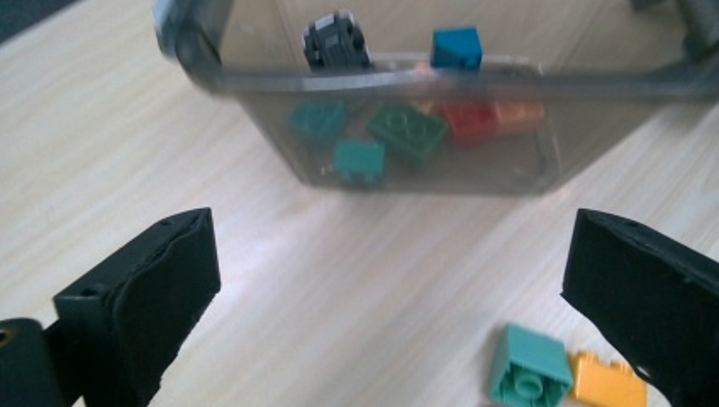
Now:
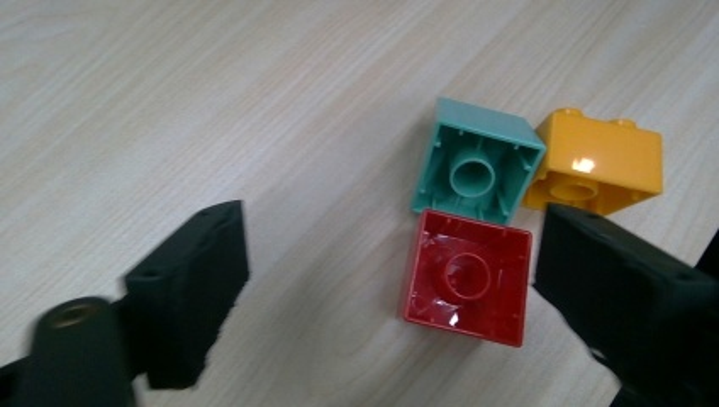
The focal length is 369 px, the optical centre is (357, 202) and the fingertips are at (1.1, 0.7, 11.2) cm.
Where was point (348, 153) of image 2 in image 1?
[449, 347]
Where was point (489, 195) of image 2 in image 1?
[539, 393]
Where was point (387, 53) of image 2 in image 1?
[472, 276]
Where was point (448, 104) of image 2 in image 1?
[513, 332]
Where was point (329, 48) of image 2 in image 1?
[436, 269]
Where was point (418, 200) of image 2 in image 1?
[494, 395]
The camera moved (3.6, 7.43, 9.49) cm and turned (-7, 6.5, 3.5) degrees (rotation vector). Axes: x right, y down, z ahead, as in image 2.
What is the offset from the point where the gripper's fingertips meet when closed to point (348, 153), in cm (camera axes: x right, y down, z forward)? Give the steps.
In image 1: (449, 347)
Lens distortion: small
Corrected for the turn = (449, 347) rotated by (7, -6.5, -3.5) degrees = (410, 290)
Disparity in y = 290 - 153 = 137 px
Pixels from centre = 290 - 202 = 88 px
Depth = (focal length * move down - pixels from centre * move ahead) / disparity = (369 * 7.43 - 88 * 9.49) / 137 = (2741.67 - 835.12) / 137 = 1906.55 / 137 = 13.9 cm
Right of the camera = (x - centre x) * depth / focal length = (348 - 357) * 13.9 / 369 = -0.3 cm
Down from the camera = (y - centre y) * depth / focal length = (153 - 202) * 13.9 / 369 = -1.8 cm
From the fingertips = (right, down, depth) - fingertips = (-0.3, -1.8, 13.9) - (1.1, 0.7, 11.2) = (-1.4, -2.5, 2.7) cm
Between the fingers? no
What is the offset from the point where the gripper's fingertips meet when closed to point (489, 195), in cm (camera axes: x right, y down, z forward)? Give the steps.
In image 1: (539, 393)
Lens distortion: small
Corrected for the turn = (539, 393) rotated by (7, -6.5, -3.5) degrees = (491, 323)
Disparity in y = 323 - 195 = 128 px
Pixels from centre = 323 - 202 = 121 px
Depth = (focal length * move down - pixels from centre * move ahead) / disparity = (369 * 7.43 - 121 * 9.49) / 128 = (2741.67 - 1148.29) / 128 = 1593.38 / 128 = 12.4 cm
Right of the camera = (x - centre x) * depth / focal length = (489 - 357) * 12.4 / 369 = 4.4 cm
Down from the camera = (y - centre y) * depth / focal length = (195 - 202) * 12.4 / 369 = -0.2 cm
From the fingertips = (right, down, depth) - fingertips = (4.4, -0.2, 12.4) - (1.1, 0.7, 11.2) = (3.3, -0.9, 1.2) cm
Between the fingers? maybe
